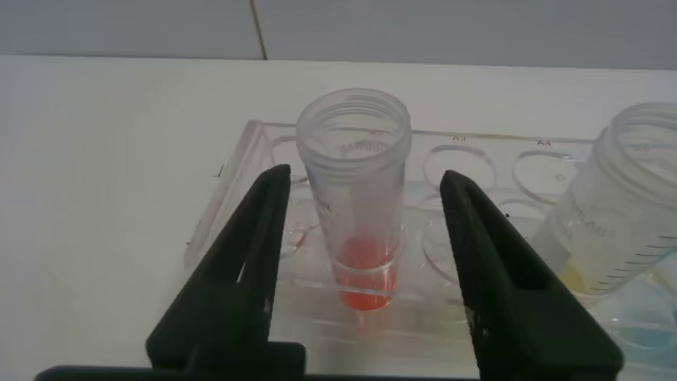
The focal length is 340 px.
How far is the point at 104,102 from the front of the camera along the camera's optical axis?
316mm

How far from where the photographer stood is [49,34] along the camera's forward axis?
360 millimetres

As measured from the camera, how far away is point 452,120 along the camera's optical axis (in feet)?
0.885

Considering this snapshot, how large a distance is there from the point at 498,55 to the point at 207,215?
0.279m

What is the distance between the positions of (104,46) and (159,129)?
16.0 cm

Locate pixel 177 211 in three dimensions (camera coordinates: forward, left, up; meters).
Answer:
(0.231, 0.107, -0.011)

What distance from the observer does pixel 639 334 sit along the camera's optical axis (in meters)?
0.163

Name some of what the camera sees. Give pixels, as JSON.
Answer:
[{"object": "red-pigment test tube", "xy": [354, 201]}, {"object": "clear rack", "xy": [481, 159]}]

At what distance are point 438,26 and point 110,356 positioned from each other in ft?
1.072

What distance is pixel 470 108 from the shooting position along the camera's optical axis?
0.910 feet

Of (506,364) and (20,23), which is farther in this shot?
(20,23)

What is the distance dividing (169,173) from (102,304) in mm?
100

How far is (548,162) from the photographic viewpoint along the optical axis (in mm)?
236

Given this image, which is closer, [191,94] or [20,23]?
[191,94]

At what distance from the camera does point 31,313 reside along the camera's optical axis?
190 mm

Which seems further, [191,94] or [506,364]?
[191,94]

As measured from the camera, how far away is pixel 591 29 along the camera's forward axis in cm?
27.5

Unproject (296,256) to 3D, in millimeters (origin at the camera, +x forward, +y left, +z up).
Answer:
(200, 23, -36)
